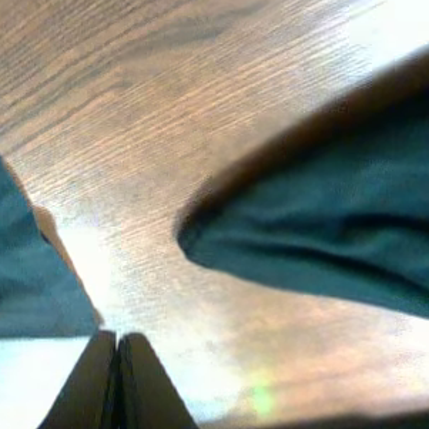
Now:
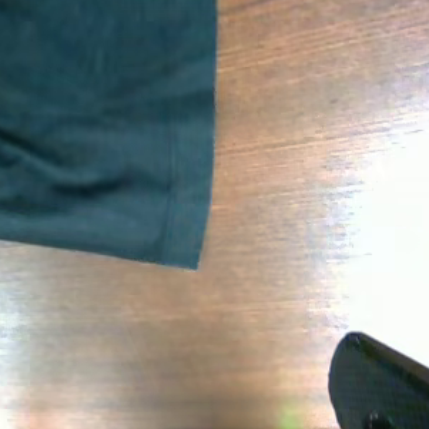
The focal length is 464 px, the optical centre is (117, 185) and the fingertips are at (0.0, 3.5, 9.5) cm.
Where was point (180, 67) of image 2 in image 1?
out of view
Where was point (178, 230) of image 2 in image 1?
[69, 310]
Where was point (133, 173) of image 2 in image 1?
[7, 284]
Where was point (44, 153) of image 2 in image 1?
out of view
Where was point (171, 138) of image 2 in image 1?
[16, 259]
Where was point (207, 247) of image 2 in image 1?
[99, 316]
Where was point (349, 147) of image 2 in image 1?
[169, 224]
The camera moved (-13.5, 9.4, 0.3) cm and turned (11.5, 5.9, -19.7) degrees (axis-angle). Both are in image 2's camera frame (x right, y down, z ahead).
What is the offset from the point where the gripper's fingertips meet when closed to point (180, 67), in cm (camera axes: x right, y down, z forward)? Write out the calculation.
In image 1: out of view, so can't triangulate
Depth by eye ≈ 24.4 cm
Right of the camera = (x − centre x) × depth ÷ focal length = (180 − 117) × 24.4 ÷ 464 = 3.3 cm
Down from the camera = (y − centre y) × depth ÷ focal length = (67 − 185) × 24.4 ÷ 464 = -6.2 cm
From the fingertips = (right, down, depth) − fingertips = (3.3, -6.2, 24.4) − (0.0, 3.5, 9.5) = (3.3, -9.7, 14.9) cm
Between the fingers? no
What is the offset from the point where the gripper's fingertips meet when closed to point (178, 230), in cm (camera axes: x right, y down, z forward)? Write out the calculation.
In image 1: (69, 310)
Lens distortion: small
With the camera's turn undone = (69, 310) rotated by (-11.5, -5.9, 19.7) degrees = (-45, 384)
Disparity in x = -45 − 178 = -223 px
Pixels from centre = -45 − 117 = -162 px
Depth = (focal length × move right − pixels from centre × move ahead) ÷ disparity = (464 × (-13.5) − (-162) × 0.3) ÷ (-223) = (-6264 − (-48.6)) ÷ (-223) = -6215.4 ÷ (-223) = 27.9 cm
Right of the camera = (x − centre x) × depth ÷ focal length = (178 − 117) × 27.9 ÷ 464 = 3.7 cm
Down from the camera = (y − centre y) × depth ÷ focal length = (230 − 185) × 27.9 ÷ 464 = 2.7 cm
From the fingertips = (right, down, depth) − fingertips = (3.7, 2.7, 27.9) − (0.0, 3.5, 9.5) = (3.7, -0.8, 18.4) cm
Between the fingers? no
